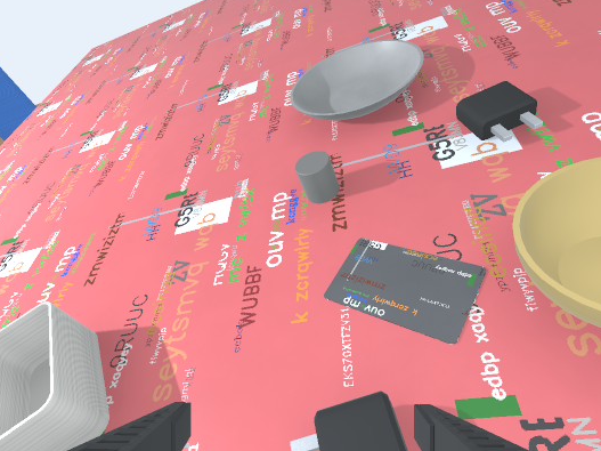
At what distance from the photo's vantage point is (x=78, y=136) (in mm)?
640

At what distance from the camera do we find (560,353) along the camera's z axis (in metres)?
0.18

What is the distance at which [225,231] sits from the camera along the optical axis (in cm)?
33.6

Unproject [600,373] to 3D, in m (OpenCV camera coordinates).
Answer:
(0.136, 0.067, 0.172)

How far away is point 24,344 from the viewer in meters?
0.28

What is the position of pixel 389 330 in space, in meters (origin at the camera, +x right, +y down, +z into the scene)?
(0.051, 0.061, 0.220)

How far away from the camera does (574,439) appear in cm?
15.8

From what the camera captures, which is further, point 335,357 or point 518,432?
point 335,357

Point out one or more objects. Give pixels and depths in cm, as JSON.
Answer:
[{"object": "card", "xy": [407, 288], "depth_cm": 23.4}, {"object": "tray", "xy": [25, 387], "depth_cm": 27.7}, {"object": "plug", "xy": [497, 111], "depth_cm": 29.1}, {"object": "charger", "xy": [356, 432], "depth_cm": 16.7}, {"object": "cylinder", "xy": [317, 177], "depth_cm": 29.9}]

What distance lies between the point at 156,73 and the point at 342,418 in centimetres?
71.9

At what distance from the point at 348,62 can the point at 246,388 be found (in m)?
0.36

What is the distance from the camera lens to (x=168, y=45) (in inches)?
32.73

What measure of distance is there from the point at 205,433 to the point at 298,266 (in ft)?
0.40

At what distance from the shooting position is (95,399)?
0.794 feet

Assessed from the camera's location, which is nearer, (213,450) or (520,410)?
(520,410)

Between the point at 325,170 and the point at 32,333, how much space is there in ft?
0.83

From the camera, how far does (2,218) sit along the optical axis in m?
0.52
